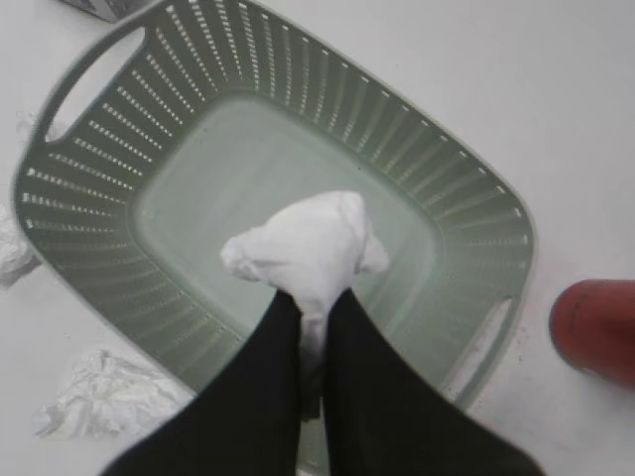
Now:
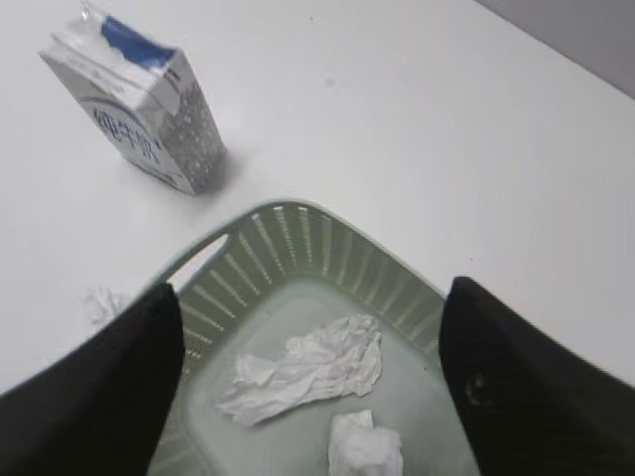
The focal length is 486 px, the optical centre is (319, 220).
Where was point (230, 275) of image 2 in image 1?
[156, 80]
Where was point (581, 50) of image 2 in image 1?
out of view
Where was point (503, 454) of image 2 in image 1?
on the gripper
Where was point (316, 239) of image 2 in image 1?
[238, 39]
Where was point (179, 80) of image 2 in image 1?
out of view
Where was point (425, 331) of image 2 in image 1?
[350, 123]
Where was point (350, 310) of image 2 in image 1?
[283, 121]
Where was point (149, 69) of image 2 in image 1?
out of view
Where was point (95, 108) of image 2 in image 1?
out of view
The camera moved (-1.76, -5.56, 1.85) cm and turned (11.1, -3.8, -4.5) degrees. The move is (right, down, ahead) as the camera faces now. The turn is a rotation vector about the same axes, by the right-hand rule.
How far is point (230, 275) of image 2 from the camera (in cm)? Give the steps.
Match in image 1: (156, 80)
Lens distortion: small
Without the rotation = (156, 80) rotated by (-11.1, 3.8, 4.5) degrees = (204, 169)
Disparity in y = 169 - 275 = -106 px
Pixels from centre = 169 - 220 = -51 px
Depth = (focal length * move down - pixels from centre * move ahead) / disparity = (486 * (-5.56) - (-51) * 1.85) / (-106) = (-2702.16 - (-94.35)) / (-106) = -2607.81 / (-106) = 24.6 cm
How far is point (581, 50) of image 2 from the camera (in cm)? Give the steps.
Match in image 1: out of view, so can't triangulate
Estimated depth ≈ 34.7 cm
